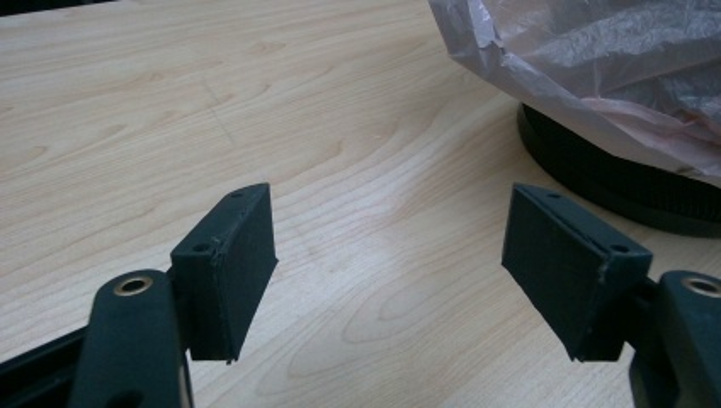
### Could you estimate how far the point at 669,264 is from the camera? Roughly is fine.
approximately 218 millimeters

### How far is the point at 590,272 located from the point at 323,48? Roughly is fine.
approximately 349 millimeters

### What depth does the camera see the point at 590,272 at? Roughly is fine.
approximately 74 millimeters

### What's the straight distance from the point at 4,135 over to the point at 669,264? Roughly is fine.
approximately 443 millimeters

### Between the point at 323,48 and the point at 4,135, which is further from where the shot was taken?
the point at 323,48

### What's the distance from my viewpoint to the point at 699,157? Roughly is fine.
approximately 163 millimeters

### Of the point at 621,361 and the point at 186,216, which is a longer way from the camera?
the point at 186,216

